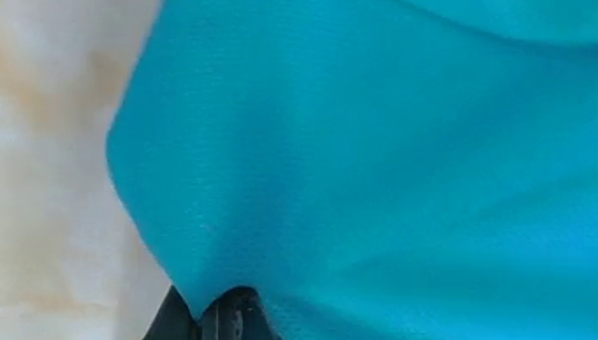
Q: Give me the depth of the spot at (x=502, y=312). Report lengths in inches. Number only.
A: 6.8
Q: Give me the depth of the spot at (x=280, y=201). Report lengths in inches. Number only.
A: 6.1
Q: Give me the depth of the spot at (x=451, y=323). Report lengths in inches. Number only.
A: 6.7
